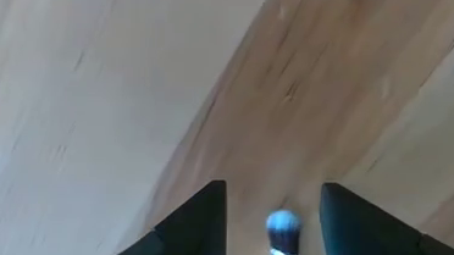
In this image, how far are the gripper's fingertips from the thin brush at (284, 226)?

approx 0.8 cm

